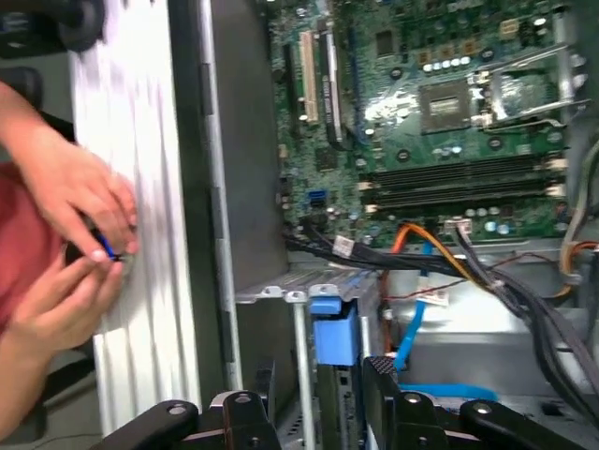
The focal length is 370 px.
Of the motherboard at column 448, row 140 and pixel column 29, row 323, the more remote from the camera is pixel column 29, row 323.
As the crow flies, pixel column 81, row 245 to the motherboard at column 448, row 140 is 39.6 centimetres.
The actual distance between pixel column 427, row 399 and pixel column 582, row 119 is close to 29.7 centimetres.
